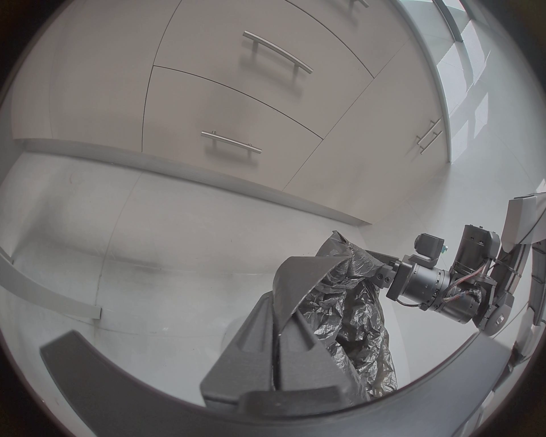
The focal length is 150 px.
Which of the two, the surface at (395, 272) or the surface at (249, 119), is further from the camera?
surface at (249, 119)

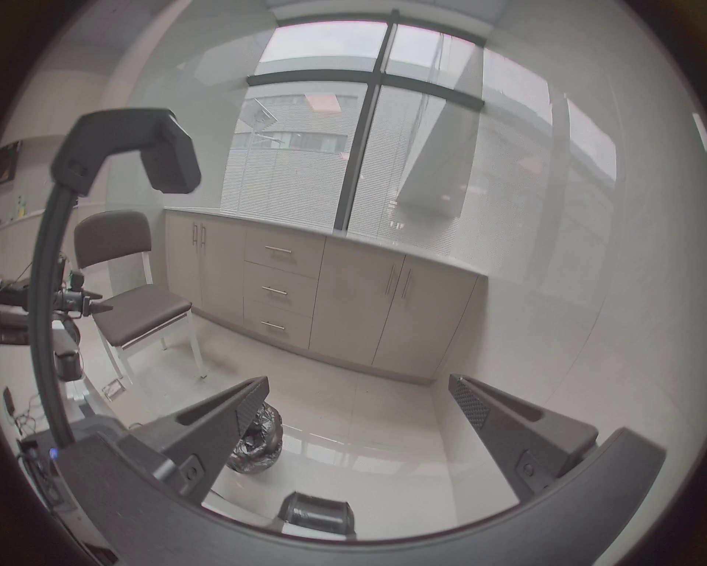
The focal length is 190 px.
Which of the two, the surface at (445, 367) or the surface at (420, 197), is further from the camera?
surface at (420, 197)

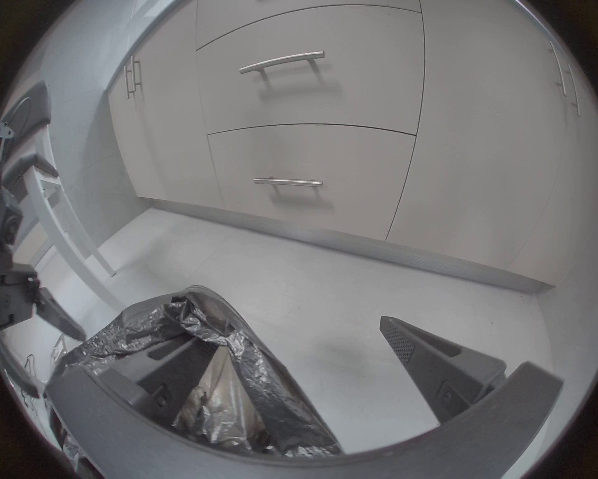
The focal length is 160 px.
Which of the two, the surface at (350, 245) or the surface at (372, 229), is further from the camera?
surface at (350, 245)

